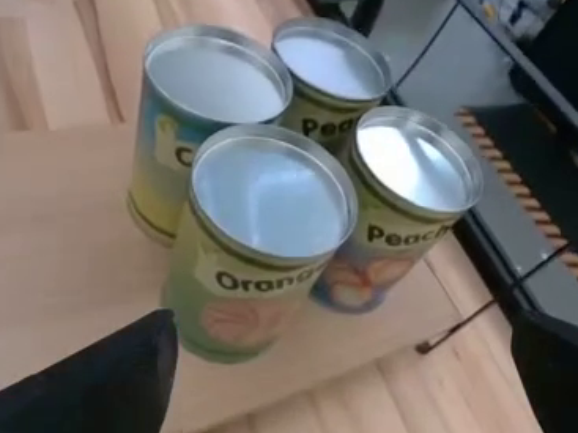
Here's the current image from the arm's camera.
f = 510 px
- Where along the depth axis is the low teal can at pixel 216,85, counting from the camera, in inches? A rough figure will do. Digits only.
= 9
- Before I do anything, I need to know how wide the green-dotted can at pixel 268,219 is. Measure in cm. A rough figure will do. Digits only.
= 6
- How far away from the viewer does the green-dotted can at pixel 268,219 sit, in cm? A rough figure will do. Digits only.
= 19
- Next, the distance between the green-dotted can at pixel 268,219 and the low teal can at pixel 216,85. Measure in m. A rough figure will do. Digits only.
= 0.08
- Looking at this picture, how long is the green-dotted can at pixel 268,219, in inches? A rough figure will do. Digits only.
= 5
